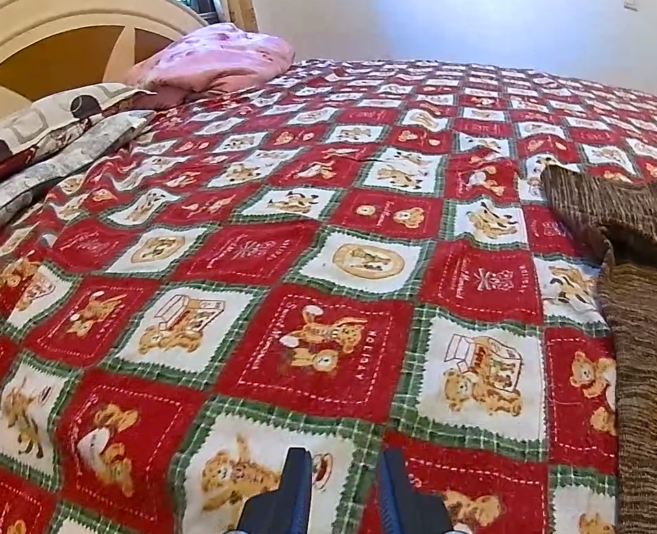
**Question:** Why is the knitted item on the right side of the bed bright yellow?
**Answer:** The knitted item on the right is brown, not bright yellow.

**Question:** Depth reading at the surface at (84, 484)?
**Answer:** Approximately 7.8 inches.

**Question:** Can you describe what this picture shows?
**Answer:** A two-fingered gripper points out over a bed with a patchwork-style patterned cover, with bedding near the headboard and a brown knitted item lying on the right.

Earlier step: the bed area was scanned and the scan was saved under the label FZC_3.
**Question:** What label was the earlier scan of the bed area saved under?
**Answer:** The scan was saved under the label FZC_3.

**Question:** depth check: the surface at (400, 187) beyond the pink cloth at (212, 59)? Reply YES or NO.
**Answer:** NO.

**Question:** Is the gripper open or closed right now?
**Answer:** The gripper is open, with a gap between its two fingers.

